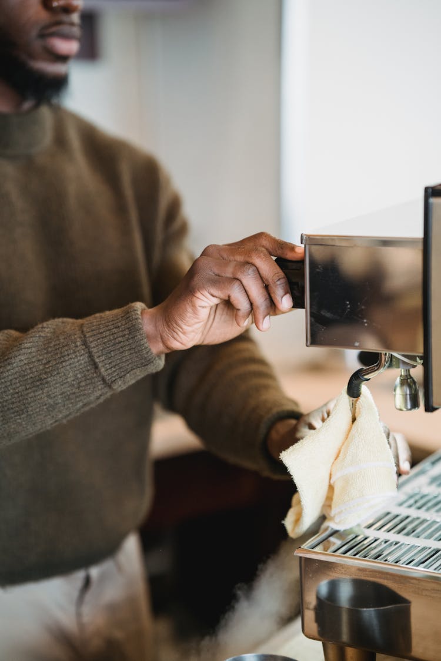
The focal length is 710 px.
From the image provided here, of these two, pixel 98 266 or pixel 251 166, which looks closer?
pixel 98 266

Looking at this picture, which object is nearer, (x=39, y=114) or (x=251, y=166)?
(x=39, y=114)

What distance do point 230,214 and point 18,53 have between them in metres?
1.27

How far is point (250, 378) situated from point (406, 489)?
11.3 inches

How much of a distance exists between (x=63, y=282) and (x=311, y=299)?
55 cm

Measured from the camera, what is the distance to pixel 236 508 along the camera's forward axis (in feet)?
7.25

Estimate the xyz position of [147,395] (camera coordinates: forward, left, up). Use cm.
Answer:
(113, 12, -10)

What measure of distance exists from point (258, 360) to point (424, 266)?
19.3 inches

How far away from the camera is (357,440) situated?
2.09 feet

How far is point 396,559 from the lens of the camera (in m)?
0.62

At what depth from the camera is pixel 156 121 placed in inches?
95.2

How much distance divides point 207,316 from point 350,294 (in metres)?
0.16

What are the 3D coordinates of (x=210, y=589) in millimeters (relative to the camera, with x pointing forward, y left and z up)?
(1386, 19, -504)

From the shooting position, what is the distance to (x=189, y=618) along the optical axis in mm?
1797

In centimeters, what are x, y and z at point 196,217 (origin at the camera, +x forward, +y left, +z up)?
(232, 8, 37)

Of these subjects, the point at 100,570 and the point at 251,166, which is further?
the point at 251,166

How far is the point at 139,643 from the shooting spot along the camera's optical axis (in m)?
1.18

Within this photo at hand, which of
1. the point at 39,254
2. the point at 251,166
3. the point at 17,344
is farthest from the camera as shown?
the point at 251,166

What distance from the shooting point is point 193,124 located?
7.64 ft

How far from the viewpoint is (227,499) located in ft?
7.25

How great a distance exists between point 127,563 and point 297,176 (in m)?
1.13

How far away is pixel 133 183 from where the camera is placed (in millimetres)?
1145

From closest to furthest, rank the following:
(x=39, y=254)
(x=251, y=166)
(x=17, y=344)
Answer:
(x=17, y=344) < (x=39, y=254) < (x=251, y=166)
